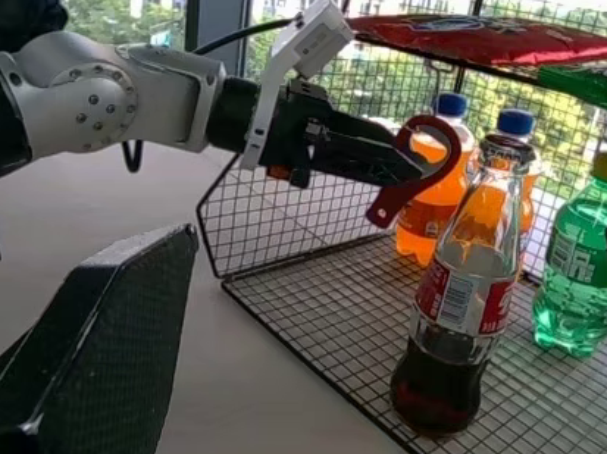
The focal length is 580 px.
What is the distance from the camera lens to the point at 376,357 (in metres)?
0.407

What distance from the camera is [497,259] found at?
1.028 ft

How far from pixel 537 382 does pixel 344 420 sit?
0.485 feet

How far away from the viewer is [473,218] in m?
0.316

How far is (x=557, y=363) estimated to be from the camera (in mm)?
424

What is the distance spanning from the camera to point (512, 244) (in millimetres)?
317

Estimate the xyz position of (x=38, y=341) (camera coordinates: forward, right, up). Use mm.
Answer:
(67, -29, -13)

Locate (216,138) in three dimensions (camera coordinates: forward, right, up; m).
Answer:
(0.371, -0.054, 0.056)

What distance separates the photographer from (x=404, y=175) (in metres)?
0.386

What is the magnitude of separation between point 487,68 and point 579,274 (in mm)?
168

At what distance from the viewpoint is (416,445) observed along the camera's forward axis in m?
0.338

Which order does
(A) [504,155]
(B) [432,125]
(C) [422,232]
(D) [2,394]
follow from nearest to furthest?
(D) [2,394], (A) [504,155], (B) [432,125], (C) [422,232]

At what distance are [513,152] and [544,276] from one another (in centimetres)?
16.4

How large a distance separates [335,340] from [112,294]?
1.163 feet

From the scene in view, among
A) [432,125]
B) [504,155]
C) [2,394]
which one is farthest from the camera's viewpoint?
[432,125]

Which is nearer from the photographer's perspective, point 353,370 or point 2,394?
point 2,394

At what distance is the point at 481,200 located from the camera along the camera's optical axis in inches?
12.33

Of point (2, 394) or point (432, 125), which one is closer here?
point (2, 394)

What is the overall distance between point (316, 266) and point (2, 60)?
28.8 centimetres

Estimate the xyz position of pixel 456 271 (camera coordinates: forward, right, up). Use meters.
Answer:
(0.314, 0.084, -0.024)

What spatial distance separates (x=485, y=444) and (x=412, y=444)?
0.045 metres

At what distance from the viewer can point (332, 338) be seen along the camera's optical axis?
0.418 metres

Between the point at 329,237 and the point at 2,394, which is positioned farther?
the point at 329,237
